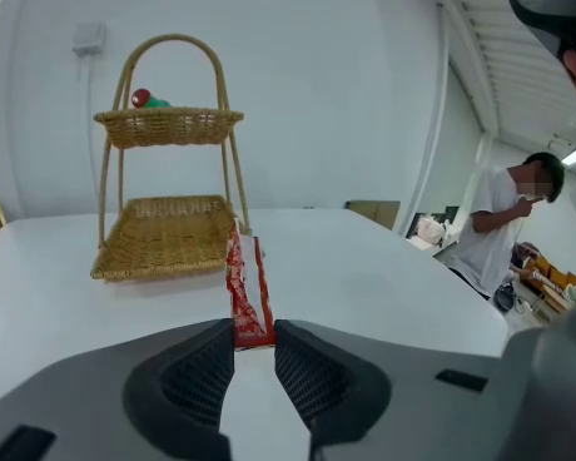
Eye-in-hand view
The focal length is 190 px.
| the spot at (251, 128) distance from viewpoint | 569 mm |
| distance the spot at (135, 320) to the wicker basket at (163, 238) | 158 mm |
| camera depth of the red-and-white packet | 118 mm |
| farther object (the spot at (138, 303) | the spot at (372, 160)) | The spot at (372, 160) |
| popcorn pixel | Popcorn not visible |
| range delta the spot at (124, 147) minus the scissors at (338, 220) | No scissors in view |
